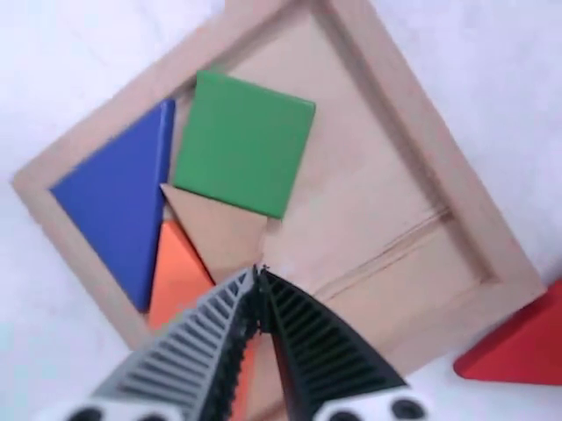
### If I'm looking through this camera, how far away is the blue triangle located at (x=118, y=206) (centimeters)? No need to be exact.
13 centimeters

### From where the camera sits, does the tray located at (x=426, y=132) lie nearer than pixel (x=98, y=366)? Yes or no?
yes

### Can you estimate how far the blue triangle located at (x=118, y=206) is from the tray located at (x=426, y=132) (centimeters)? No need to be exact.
10 centimeters

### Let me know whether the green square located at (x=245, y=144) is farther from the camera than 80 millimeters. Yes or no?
yes

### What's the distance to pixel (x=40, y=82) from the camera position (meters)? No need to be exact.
0.13 meters

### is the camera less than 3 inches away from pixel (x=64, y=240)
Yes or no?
no

